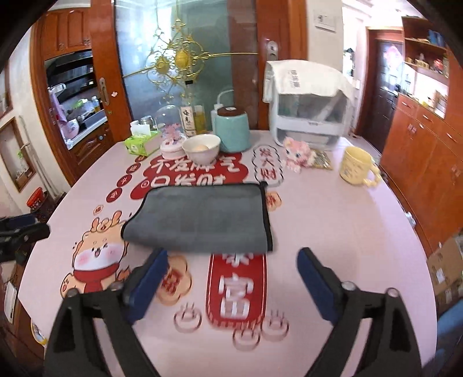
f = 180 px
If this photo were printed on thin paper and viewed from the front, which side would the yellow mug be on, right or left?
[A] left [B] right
B
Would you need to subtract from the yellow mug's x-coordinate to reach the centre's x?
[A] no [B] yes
B
